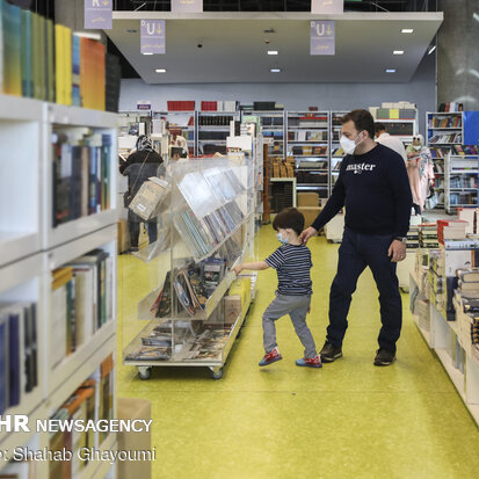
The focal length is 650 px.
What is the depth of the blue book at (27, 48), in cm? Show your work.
Endpoints: (26, 10), (27, 96)
Physical size ~ 19.9 cm
Size in pixels = sqrt((27 - 26)**2 + (96 - 10)**2) = 86 px
Distance = focal length * physical size / size in pixels = 650 * 19.9 / 86 = 150.4 cm
